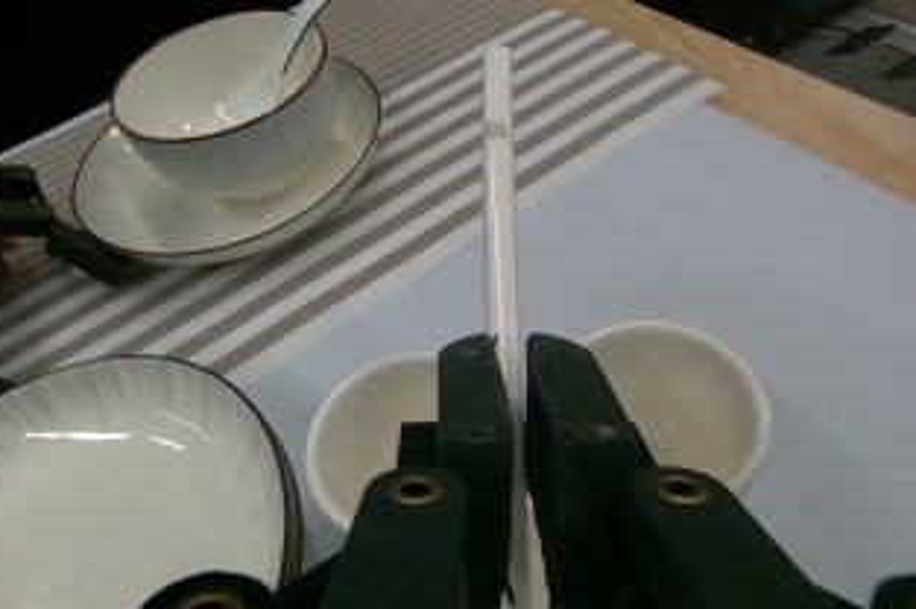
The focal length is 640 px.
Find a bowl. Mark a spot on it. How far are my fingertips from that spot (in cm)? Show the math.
Where the fingertips would meet: pixel (507, 388), depth ~ 11.2 cm
Bowl: pixel (689, 390), depth ~ 20.1 cm
Ahead = object depth - fingertip depth = 20.1 - 11.2 = 8.9 cm
Right of the fingertips ~ 6.4 cm
Down from the fingertips ~ 0.6 cm
Total distance = sqrt(ahead**2 + right**2 + down**2) = sqrt(8.9**2 + 6.4**2 + 0.6**2) = 11.0 cm
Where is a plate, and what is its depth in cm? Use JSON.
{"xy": [177, 226], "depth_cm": 35.8}
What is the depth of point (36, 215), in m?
0.321
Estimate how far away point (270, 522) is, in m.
0.224
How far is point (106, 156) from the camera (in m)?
0.379
